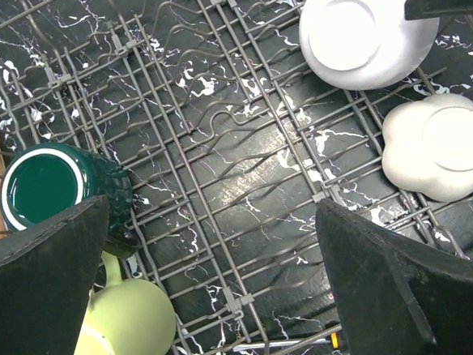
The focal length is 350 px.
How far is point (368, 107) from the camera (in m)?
0.338
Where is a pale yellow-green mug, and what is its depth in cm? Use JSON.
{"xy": [128, 326], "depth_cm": 26.1}
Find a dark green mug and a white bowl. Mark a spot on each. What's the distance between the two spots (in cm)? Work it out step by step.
Dark green mug: at (59, 174), depth ≈ 27.7 cm
White bowl: at (364, 47), depth ≈ 27.5 cm
Gap across the image ≈ 26.2 cm
Depth gap = 27.7 − 27.5 = 0.2 cm
Straight-line distance = √(gap across the image² + depth gap²) = √(26.2² + 0.2²) = 26.2 cm
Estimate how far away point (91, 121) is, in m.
0.383
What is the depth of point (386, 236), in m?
0.100
